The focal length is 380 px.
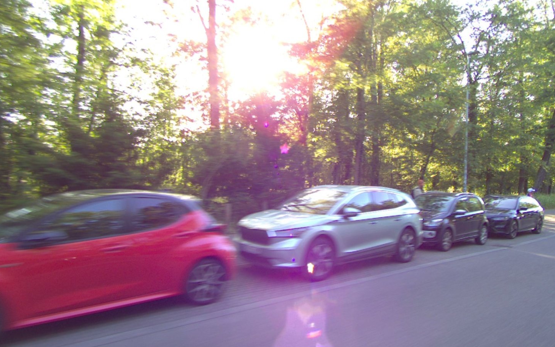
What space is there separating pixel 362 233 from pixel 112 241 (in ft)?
14.8

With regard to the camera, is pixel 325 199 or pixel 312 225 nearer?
pixel 312 225

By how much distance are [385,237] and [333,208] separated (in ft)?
5.15

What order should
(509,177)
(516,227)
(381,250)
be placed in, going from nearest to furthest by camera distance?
1. (381,250)
2. (516,227)
3. (509,177)

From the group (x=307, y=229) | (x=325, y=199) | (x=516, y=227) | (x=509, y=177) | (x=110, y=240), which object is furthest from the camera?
(x=509, y=177)

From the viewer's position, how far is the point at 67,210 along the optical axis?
13.5 ft

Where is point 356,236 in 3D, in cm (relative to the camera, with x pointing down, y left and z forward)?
(113, -148, 705)

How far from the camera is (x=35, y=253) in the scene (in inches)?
149

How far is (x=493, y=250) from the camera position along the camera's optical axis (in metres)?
10.0

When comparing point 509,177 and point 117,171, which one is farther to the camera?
point 509,177

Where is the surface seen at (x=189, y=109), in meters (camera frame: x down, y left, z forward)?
(-4.27, 6.05, 26.51)

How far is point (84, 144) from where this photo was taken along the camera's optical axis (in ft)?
31.9

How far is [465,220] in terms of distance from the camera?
411 inches

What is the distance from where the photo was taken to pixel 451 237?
10040 mm

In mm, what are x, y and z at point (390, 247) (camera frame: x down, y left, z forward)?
(1472, -2343, 7779)

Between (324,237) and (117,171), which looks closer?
(324,237)

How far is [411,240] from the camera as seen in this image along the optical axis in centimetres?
835

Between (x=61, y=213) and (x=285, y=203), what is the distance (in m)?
4.65

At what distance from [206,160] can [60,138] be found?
15.2 feet

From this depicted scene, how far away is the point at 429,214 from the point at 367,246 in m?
3.63

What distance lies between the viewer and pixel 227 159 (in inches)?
474

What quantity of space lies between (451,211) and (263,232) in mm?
6200

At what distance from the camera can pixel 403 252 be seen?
8.41 meters
